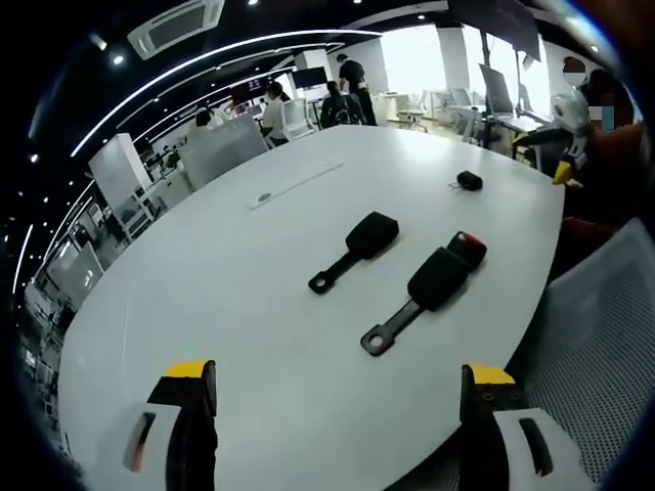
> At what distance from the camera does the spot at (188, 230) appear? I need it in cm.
About 53.7 cm.
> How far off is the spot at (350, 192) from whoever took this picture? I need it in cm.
About 45.3 cm.
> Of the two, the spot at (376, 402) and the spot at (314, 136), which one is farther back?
The spot at (314, 136).
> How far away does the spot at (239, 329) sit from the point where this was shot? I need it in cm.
About 27.1 cm.
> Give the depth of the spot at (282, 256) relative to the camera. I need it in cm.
About 35.6 cm.
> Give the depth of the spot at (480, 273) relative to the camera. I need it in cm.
About 25.0 cm.
